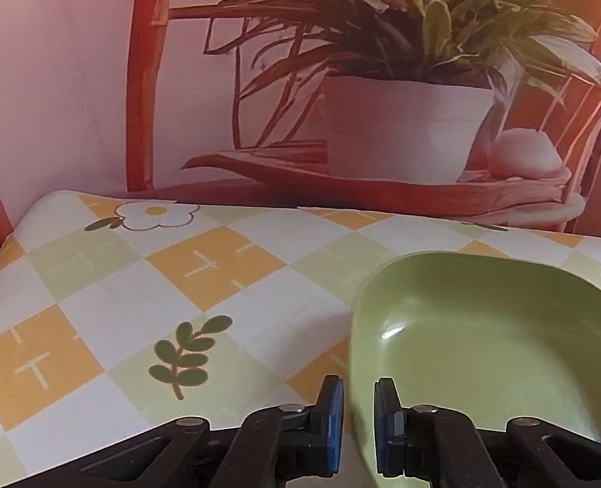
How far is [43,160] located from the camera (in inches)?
12.13

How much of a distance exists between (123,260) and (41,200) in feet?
0.388

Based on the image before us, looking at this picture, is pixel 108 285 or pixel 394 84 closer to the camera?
pixel 108 285

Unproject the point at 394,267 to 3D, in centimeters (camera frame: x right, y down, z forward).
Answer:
(4.2, 1.1, 20.5)

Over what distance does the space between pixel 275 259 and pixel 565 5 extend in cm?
29.4

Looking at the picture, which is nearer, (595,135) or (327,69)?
(327,69)

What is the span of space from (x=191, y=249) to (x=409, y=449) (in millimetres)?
197

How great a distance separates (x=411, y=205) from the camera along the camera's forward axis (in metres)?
0.386

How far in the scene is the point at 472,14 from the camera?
11.46 inches

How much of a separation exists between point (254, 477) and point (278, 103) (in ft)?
0.957

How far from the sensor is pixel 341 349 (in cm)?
21.4

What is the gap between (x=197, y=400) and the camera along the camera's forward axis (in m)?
0.188

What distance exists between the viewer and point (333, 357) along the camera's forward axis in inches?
8.26

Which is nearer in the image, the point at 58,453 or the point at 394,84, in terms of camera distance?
the point at 58,453

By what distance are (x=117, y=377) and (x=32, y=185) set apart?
0.210m

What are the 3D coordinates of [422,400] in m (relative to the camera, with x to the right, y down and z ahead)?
(0.050, 0.064, 0.179)

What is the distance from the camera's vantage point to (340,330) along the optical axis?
8.83 inches

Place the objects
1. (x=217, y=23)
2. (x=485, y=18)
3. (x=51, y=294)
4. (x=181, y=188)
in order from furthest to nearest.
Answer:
(x=181, y=188), (x=485, y=18), (x=217, y=23), (x=51, y=294)

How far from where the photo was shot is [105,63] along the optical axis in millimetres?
271

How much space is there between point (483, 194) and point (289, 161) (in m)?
0.176

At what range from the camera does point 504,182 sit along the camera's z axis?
0.397 metres

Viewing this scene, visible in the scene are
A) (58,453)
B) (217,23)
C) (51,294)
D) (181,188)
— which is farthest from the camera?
(181,188)

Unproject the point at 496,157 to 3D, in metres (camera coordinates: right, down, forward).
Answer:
(0.171, -0.079, 0.382)
